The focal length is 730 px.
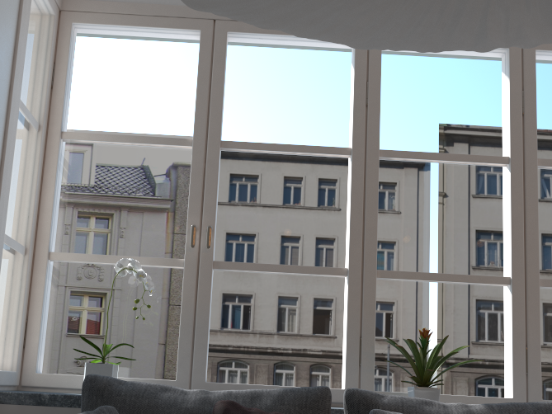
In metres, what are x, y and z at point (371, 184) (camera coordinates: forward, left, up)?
(3.16, -0.41, 0.10)

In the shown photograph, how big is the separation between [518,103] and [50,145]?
205 cm

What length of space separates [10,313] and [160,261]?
16269 millimetres

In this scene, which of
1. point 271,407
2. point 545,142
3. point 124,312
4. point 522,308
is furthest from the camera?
point 124,312

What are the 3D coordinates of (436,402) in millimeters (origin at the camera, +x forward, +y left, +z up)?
(2426, -540, -655)

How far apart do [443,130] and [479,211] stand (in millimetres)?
6648

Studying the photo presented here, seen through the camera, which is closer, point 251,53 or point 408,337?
point 251,53

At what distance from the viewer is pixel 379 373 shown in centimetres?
5507

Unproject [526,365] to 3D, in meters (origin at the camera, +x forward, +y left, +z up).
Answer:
(3.00, -1.03, -0.66)

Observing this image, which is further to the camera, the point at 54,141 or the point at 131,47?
the point at 131,47

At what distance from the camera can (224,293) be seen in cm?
5965

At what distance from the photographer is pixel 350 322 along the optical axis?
9.86ft

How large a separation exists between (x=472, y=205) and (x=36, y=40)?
33.9 m

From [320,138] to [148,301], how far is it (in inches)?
1345

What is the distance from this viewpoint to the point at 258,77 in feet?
97.6

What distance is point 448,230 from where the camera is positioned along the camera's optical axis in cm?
5368

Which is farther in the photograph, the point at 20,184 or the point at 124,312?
the point at 124,312

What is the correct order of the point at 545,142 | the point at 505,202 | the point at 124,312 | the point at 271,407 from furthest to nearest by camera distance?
the point at 124,312 → the point at 545,142 → the point at 505,202 → the point at 271,407

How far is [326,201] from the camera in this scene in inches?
2332

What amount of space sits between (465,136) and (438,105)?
2782 cm

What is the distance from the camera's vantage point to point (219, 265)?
3051 millimetres

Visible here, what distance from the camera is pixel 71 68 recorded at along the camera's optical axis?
39.3 metres

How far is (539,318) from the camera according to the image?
10.0 ft
